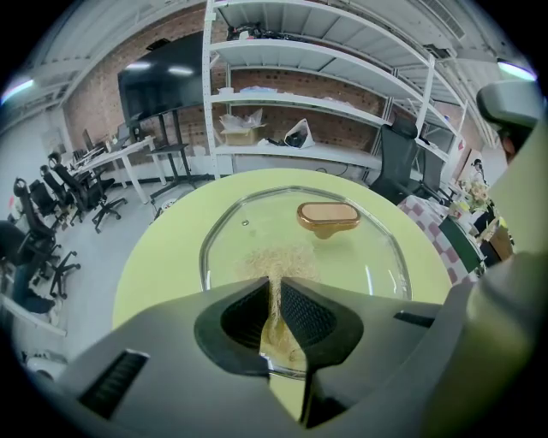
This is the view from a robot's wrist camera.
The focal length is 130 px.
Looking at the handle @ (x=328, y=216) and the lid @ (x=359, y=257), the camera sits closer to the handle.
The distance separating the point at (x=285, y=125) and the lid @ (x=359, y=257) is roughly 174 cm.
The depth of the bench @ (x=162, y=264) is 15 cm.
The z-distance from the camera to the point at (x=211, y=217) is 22 cm.
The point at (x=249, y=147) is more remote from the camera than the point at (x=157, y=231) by 83 cm.
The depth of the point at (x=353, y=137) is 148 cm.
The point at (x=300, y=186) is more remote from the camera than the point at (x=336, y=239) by 9 cm.
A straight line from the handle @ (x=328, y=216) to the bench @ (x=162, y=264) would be 23 cm long.
